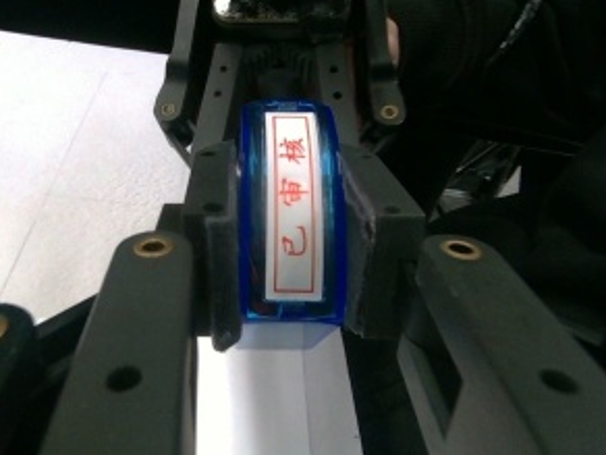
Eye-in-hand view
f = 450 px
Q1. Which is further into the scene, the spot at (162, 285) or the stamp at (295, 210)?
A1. the stamp at (295, 210)

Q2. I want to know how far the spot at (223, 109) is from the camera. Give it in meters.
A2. 0.15 m

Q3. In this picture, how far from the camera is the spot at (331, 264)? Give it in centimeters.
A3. 10 cm

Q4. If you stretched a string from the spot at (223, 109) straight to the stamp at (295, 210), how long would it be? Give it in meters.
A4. 0.07 m

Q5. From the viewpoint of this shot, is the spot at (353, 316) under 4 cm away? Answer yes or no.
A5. no

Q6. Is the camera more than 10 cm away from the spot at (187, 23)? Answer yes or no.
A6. yes

